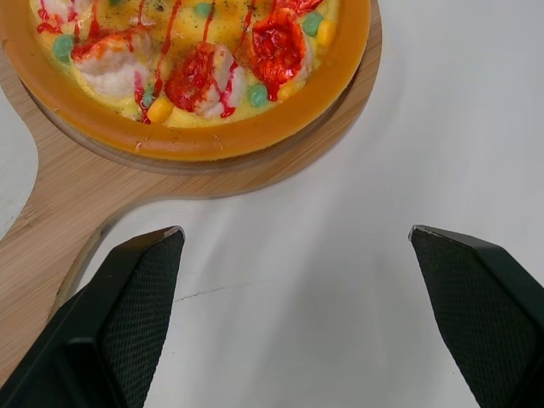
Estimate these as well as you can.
Tell me which of pixel (376, 134) and the wooden peel seen at (49, 220) is more distant from the lens. Tell me briefly.
Pixel (376, 134) sits farther back.

Can you tell how far pixel (424, 150) is from the camera? Tell me briefly.
I'd say 17.7 cm.

From the camera's point of view, how much farther is pixel (454, 104) than pixel (292, 300)? Tell me briefly.
About 3.1 cm further away.

Pixel (77, 280) is how far from the camera? Tell me briefly.
The depth is 14.6 cm.

Looking at this photo, what's the depth of pixel (375, 281)? Tell me briefly.
Maybe 15.9 cm.

How far into the scene is pixel (145, 196), counting from the camera? Tell me briefly.
Its depth is about 15.0 cm.

Tell me how far it is between the wooden peel seen at (49, 220) and pixel (454, 104). Tell me briefly.
Best guess: 21.1 cm.

how far is it pixel (376, 134) to pixel (424, 150)
Tell me briefly.
2.7 cm

